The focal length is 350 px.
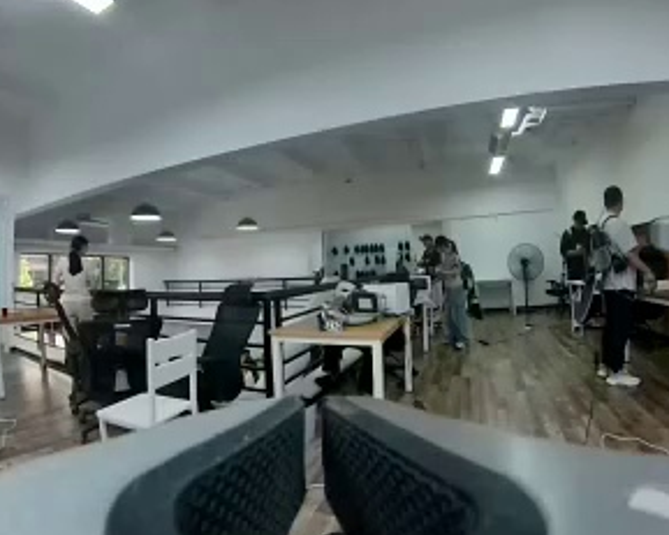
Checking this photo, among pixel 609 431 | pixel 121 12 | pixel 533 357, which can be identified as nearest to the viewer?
pixel 609 431

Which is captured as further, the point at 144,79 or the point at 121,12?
the point at 144,79

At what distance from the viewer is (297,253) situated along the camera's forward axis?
534.3cm

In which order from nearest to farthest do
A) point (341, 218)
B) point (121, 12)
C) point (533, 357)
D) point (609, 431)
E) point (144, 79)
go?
point (609, 431) < point (121, 12) < point (144, 79) < point (533, 357) < point (341, 218)

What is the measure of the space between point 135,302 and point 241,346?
779 mm

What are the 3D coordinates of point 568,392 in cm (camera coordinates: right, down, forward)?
(202.5, 111.5, 271.4)

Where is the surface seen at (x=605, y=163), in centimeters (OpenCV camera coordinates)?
(444.7, -158.5, 480.2)

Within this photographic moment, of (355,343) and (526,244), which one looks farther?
(526,244)

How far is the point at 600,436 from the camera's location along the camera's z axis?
1895 millimetres

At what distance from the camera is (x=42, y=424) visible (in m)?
2.125

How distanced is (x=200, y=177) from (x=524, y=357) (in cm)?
536.2

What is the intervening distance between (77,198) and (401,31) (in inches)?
162.13

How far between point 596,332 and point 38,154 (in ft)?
28.547

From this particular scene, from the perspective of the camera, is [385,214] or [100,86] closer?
[100,86]

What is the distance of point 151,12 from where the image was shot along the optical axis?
260.5 cm

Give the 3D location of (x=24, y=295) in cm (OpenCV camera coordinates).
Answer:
(-490.7, 56.8, 441.0)

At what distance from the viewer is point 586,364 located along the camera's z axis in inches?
131.79

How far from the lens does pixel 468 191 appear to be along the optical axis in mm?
5950

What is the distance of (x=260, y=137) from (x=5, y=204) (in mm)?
4676

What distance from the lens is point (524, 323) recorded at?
602.0 cm

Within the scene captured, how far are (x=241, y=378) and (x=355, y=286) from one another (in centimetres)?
103.6

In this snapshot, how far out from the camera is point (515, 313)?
622.2cm

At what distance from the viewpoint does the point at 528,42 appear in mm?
1896
